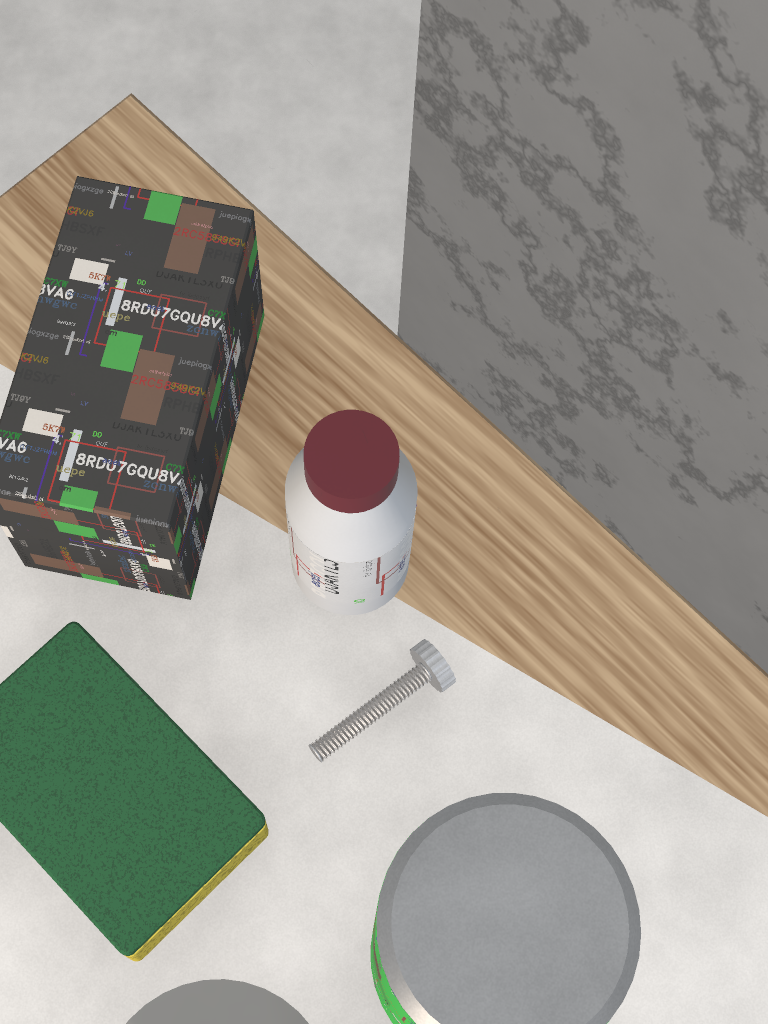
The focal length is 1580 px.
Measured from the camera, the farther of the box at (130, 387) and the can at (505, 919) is the box.
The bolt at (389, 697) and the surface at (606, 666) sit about 82 millimetres from each other.
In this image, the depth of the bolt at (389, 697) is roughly 558 millimetres.
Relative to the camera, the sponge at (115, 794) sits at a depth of 526 millimetres.
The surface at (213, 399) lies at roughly 542 millimetres from the camera.
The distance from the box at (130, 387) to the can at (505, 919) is 211 millimetres.
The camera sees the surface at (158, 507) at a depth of 507 millimetres.
